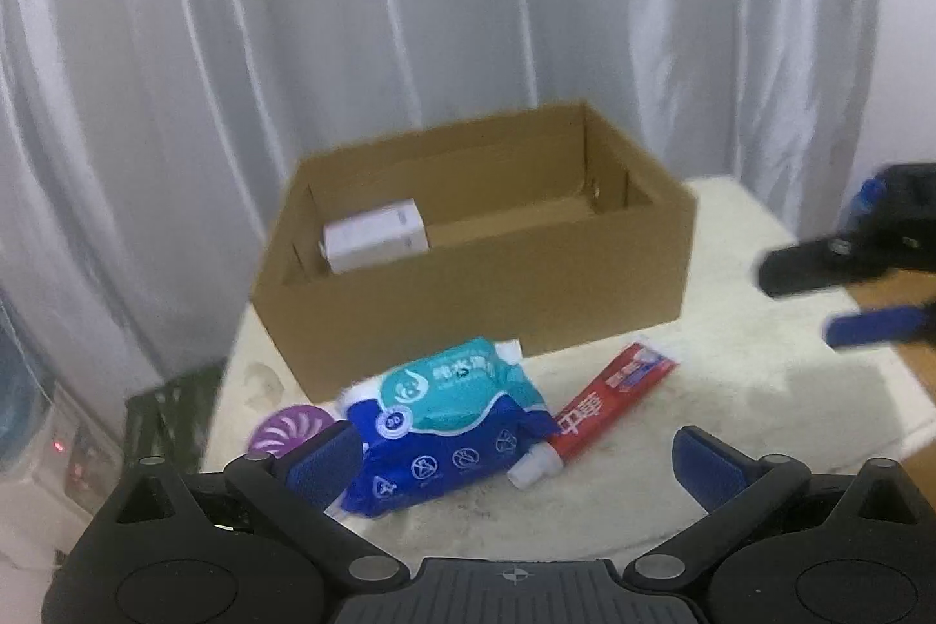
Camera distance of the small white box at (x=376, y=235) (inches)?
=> 15.8
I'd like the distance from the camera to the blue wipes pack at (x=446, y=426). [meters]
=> 0.245
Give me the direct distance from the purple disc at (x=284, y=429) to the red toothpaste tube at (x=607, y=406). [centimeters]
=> 19.3
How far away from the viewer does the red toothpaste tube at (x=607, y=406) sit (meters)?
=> 0.283
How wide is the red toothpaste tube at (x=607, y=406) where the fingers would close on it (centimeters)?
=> 2.8
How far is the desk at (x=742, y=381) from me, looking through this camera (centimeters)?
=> 29.3
